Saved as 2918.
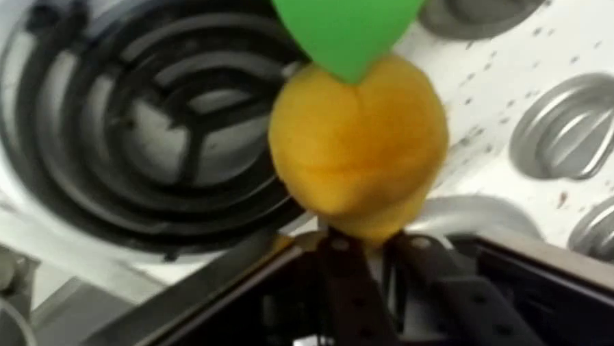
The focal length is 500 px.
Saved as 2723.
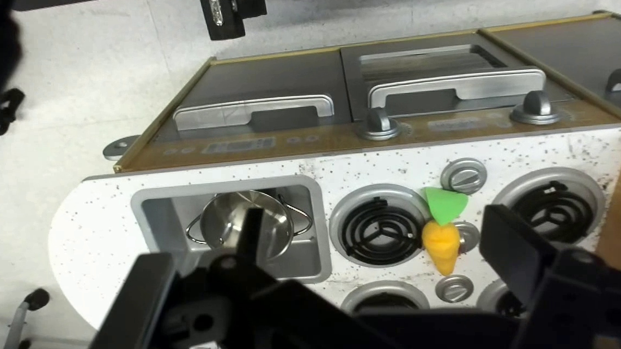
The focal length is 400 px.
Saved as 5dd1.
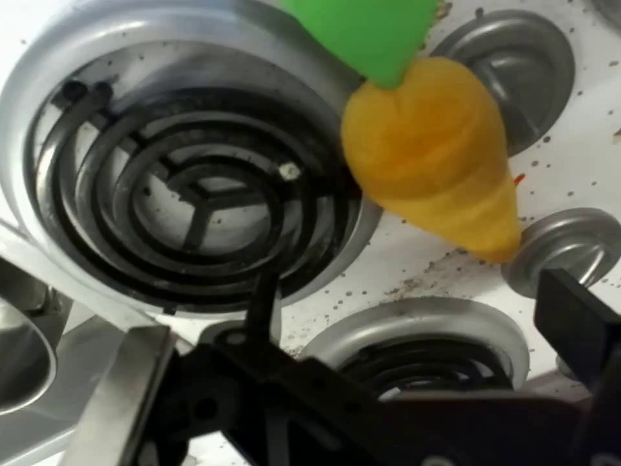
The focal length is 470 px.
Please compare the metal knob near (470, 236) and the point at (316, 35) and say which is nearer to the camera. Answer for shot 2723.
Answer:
the metal knob near (470, 236)
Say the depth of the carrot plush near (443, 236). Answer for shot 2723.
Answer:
about 20.0 inches
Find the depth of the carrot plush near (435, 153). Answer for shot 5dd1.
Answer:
about 6.0 inches
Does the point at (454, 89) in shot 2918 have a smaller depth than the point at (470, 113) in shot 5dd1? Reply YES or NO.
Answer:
NO
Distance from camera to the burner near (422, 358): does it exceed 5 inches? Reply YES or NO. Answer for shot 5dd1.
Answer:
YES
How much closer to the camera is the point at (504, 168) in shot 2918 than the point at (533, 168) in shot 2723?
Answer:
8.6 inches
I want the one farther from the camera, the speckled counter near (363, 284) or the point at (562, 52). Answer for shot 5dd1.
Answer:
the speckled counter near (363, 284)
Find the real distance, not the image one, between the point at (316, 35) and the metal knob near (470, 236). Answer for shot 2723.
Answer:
about 24.4 inches
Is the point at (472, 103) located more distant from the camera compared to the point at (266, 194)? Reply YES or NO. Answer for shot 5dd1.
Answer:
NO
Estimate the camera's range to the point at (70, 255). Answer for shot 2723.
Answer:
about 23.2 inches
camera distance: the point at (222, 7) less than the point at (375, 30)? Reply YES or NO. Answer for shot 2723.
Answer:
YES
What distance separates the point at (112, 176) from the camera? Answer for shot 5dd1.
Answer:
about 6.7 inches
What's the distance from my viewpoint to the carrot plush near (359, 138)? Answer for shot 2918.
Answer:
about 4.8 inches
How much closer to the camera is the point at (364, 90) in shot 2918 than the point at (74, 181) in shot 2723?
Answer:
42.0 inches
